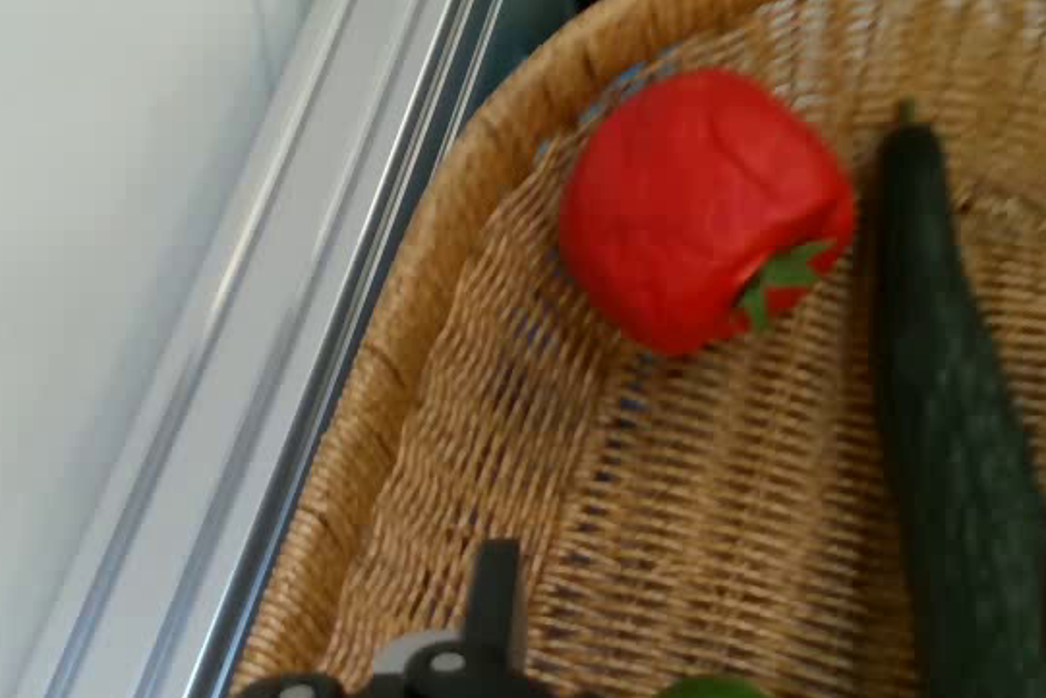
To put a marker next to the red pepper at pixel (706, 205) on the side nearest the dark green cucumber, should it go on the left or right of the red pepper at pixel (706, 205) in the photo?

right

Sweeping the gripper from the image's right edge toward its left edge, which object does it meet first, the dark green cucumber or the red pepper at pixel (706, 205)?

the dark green cucumber

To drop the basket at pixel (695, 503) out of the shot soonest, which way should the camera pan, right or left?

left

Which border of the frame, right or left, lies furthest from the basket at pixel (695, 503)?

left

